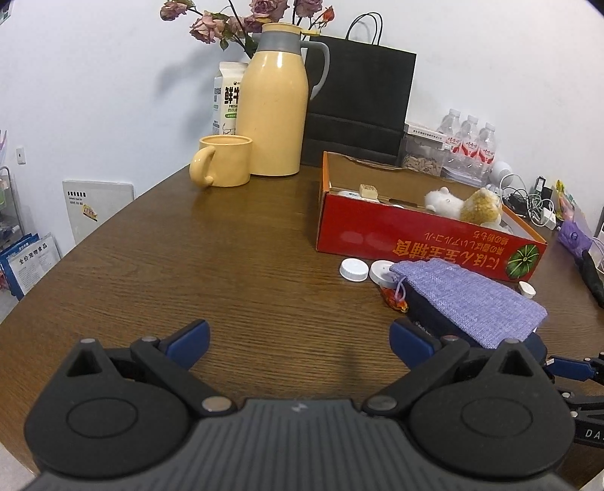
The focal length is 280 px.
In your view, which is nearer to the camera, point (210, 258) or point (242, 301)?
point (242, 301)

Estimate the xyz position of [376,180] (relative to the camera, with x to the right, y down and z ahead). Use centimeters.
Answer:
(13.8, -13.0, 48.5)

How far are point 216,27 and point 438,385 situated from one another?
2.078 feet

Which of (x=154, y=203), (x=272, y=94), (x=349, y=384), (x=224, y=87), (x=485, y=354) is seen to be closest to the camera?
(x=485, y=354)

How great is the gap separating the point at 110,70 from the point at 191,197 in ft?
2.385

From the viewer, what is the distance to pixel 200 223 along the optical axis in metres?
0.345

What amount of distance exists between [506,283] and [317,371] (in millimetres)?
300

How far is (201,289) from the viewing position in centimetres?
24.1

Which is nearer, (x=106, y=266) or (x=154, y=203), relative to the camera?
(x=106, y=266)

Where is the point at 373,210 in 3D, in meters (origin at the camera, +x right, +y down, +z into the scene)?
(0.075, -0.043, 0.279)

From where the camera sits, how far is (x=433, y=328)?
0.688 feet

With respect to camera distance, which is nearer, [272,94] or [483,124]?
[272,94]

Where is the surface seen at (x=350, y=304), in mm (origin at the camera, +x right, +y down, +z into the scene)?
(45, 47, 249)

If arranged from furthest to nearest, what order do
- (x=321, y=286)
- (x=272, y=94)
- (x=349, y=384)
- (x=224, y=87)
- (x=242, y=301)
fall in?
(x=224, y=87) → (x=272, y=94) → (x=321, y=286) → (x=242, y=301) → (x=349, y=384)

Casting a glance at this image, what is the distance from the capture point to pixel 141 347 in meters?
0.083

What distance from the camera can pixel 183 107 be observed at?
0.699 metres

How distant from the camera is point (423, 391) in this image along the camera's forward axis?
64mm

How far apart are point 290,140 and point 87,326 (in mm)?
458

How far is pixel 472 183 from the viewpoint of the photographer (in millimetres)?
605

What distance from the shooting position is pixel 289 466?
4.1 centimetres

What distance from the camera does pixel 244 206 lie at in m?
0.400

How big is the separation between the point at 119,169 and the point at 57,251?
0.698 meters

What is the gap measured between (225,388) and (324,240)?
0.624ft
